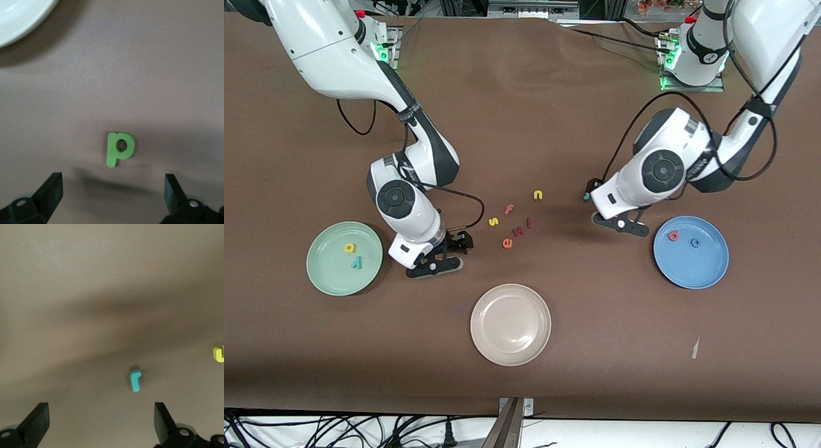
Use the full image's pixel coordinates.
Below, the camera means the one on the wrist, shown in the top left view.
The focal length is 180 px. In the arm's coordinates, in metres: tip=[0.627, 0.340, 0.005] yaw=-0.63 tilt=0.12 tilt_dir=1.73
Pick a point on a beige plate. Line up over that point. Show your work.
Beige plate: pixel (5, 18)
Going straight down, the gripper lands at: (116, 175)
Error right in the image ≈ -0.098 m
Error up in the image ≈ 0.145 m
Image right, in the arm's axes = (cos(yaw), sin(yaw)) = (cos(-0.63), sin(-0.63)) = (0.808, -0.589)
Image up, in the arm's axes = (-sin(yaw), cos(yaw)) = (0.589, 0.808)
Move = error right × image right + error up × image up = -0.098 × (0.808, -0.589) + 0.145 × (0.589, 0.808) = (0.006, 0.175) m
Target = tip + move = (0.627, 0.340) + (0.006, 0.175) = (0.633, 0.515) m
Distance to move = √(0.006² + 0.175²) = 0.175 m
Lined up to begin with (within 0.02 m)? 0.175 ≥ 0.02, so no
